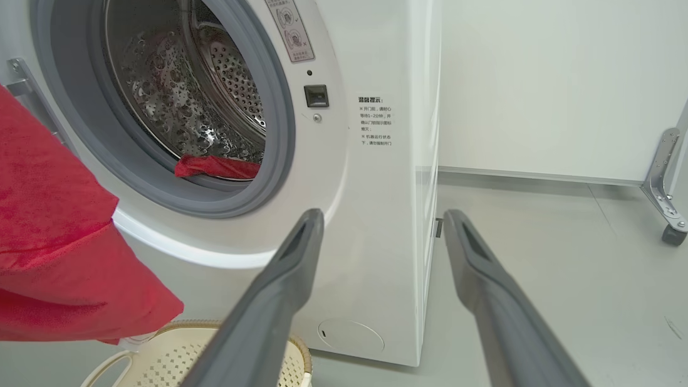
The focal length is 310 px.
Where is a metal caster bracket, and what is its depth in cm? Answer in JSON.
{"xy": [668, 145], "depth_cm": 71.5}
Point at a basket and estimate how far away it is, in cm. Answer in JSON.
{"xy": [150, 379], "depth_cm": 43.7}
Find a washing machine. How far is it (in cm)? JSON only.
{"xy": [261, 64], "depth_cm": 27.3}
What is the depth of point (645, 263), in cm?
65.1
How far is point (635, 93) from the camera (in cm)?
67.4
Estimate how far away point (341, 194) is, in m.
0.317
